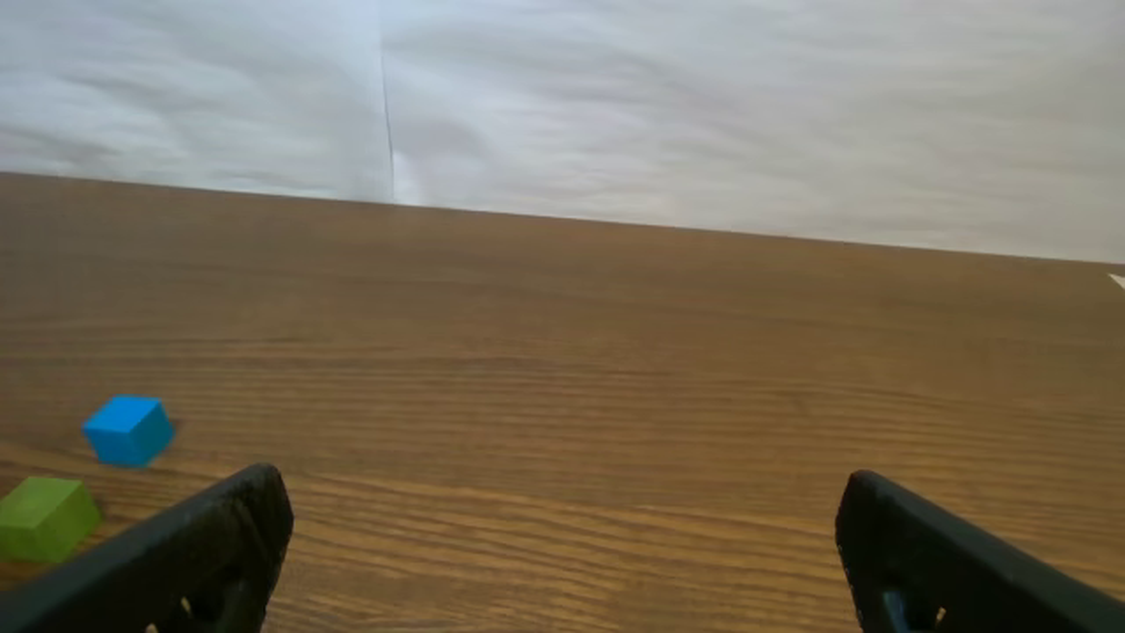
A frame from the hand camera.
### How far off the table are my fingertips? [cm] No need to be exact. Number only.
17

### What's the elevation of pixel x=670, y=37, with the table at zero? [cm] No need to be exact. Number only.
19

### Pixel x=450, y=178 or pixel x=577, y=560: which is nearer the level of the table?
pixel x=577, y=560

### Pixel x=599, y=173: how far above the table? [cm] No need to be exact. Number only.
5

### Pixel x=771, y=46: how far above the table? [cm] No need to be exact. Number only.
19

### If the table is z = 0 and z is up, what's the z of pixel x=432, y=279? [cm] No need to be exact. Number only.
0

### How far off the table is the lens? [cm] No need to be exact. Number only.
25

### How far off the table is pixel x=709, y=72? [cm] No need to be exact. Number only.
16

